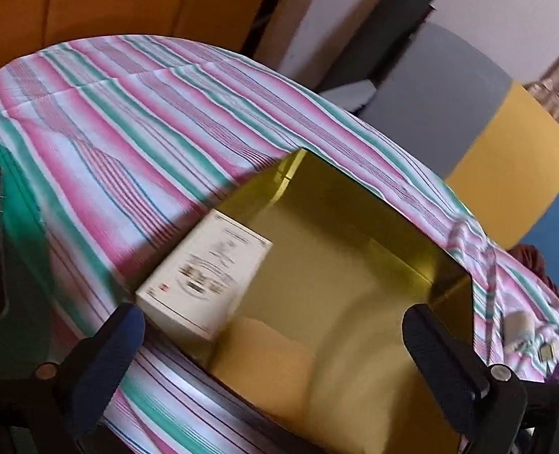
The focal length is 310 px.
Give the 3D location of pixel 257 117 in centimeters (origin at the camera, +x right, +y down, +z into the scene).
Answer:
(-3.4, -17.1, 46.5)

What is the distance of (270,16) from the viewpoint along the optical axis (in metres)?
0.941

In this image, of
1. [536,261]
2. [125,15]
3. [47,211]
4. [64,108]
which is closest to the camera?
[47,211]

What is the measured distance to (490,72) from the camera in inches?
30.77

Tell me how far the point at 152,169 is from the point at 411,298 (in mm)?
327

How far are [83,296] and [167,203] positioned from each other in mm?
124

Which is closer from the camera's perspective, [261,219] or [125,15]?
[261,219]

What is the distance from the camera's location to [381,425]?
0.222 meters

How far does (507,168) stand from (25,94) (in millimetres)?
1252

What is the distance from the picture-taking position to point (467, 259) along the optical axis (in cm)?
44.2

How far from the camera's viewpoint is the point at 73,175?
0.819 ft

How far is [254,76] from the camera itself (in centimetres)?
56.0

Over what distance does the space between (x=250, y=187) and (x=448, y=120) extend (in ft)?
2.963

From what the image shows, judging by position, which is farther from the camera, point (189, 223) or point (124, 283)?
point (189, 223)

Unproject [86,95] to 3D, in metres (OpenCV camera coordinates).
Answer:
(-0.262, -0.175, 0.334)

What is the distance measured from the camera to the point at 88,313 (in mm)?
191

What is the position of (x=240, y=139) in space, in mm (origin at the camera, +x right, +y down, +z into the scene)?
(-53, -118, 406)

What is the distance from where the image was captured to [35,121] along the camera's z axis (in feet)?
0.866

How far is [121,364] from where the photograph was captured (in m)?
0.084

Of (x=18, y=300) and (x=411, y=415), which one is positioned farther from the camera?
(x=411, y=415)

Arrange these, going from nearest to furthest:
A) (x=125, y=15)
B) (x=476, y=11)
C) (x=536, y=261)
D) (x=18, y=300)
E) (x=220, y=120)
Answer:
(x=18, y=300) → (x=220, y=120) → (x=125, y=15) → (x=536, y=261) → (x=476, y=11)

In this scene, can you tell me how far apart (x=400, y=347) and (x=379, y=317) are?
0.040 meters

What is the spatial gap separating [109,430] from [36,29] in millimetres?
647
